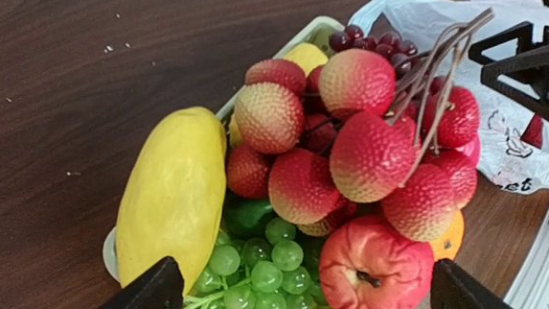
Q1. If a loop walks image rows from top to bottom, which of the long yellow fruit at (172,193) or the red apple at (376,268) does it hit first?
(A) the red apple
(B) the long yellow fruit
A1. B

Q2. If a robot misplaced the red apple at (376,268) onto the long yellow fruit at (172,193)'s location, which direction in the image fixes it, left or right?
(A) right
(B) left
A2. A

Q3. Working rightmost-first in the camera view, which should be grasped before the other, the red apple at (376,268) or the long yellow fruit at (172,193)?
(A) the long yellow fruit
(B) the red apple
A3. B

Q4. If the robot collected items in top-down order as shown in the photo, which of the long yellow fruit at (172,193) or the red apple at (376,268) would be collected earlier?
(A) the long yellow fruit
(B) the red apple
A4. A

